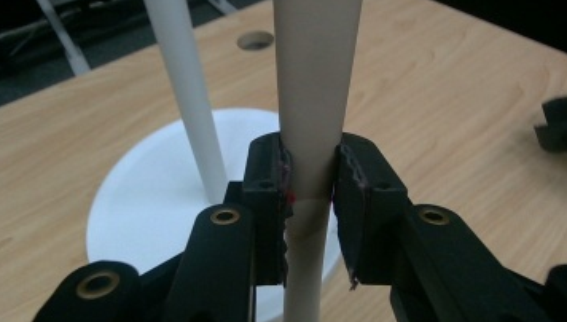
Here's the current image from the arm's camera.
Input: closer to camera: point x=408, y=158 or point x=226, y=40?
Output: point x=408, y=158
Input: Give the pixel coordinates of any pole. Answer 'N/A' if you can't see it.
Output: x=179, y=80
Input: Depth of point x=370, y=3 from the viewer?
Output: 50.0 cm
